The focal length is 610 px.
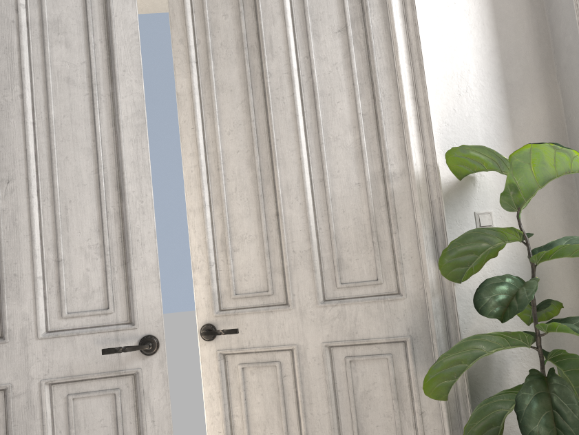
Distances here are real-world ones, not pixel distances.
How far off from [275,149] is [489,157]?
0.92m

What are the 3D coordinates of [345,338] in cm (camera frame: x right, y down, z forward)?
(24, 51, 262)

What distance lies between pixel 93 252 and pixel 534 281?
163 cm

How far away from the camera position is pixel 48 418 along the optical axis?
2.30 meters

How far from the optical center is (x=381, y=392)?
2581 millimetres

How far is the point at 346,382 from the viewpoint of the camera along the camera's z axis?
2.62m

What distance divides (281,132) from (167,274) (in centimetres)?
4156

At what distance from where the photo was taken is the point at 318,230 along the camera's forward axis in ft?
8.86

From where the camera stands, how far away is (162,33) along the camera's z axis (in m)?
39.2

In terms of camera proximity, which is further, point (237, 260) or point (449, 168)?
point (237, 260)

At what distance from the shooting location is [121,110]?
248 centimetres

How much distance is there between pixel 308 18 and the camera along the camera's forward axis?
9.13 ft

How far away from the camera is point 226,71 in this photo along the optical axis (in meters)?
2.88

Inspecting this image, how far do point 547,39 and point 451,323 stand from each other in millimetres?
1332

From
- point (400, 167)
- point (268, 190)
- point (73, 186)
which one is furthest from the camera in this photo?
point (268, 190)

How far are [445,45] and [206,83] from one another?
3.61 feet

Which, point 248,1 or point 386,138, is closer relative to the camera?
point 386,138

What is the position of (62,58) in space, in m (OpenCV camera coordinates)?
(-0.94, -0.66, 2.49)

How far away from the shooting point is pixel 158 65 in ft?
132

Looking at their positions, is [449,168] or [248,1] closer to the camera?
[449,168]

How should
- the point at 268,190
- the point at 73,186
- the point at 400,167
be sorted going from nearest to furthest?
the point at 73,186, the point at 400,167, the point at 268,190

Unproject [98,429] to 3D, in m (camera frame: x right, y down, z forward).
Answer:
(-0.74, 0.82, 2.34)

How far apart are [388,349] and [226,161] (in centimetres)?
112
